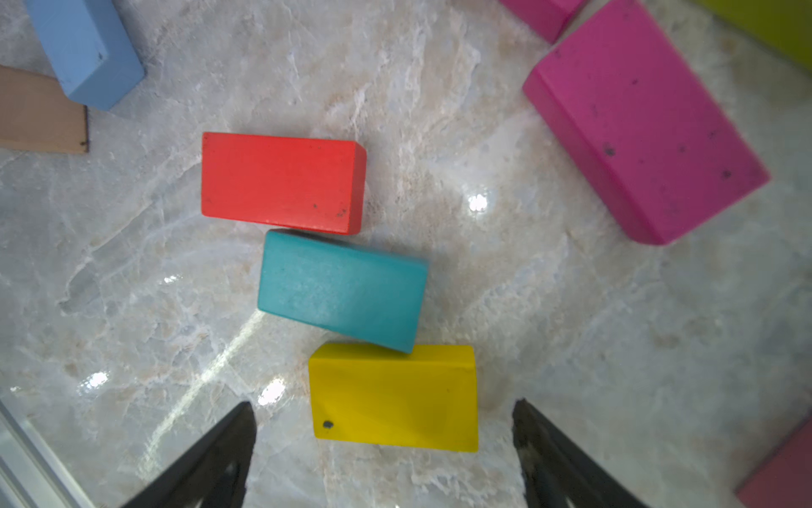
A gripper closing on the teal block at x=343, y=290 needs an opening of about 3.0 cm.
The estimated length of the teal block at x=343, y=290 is 6.0 cm.
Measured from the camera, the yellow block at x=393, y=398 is 10.1 cm away.
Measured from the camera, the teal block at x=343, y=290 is 10.2 cm away.
